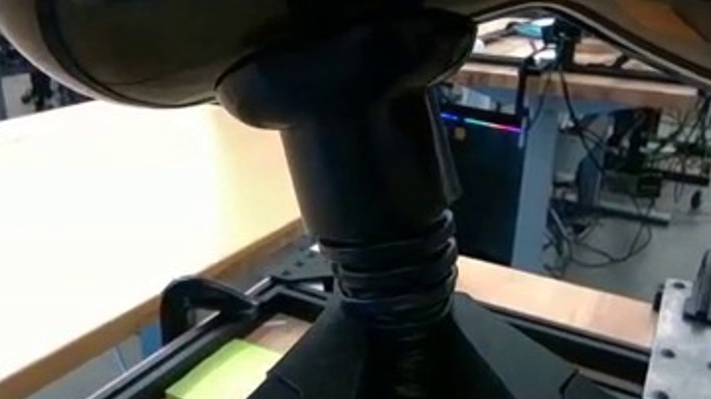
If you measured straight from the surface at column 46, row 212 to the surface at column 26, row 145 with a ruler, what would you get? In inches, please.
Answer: 12.8 in
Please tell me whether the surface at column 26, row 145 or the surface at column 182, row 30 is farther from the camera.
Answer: the surface at column 26, row 145
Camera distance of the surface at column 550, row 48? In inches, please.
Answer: 71.9 in
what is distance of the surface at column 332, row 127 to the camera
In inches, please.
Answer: 3.2 in
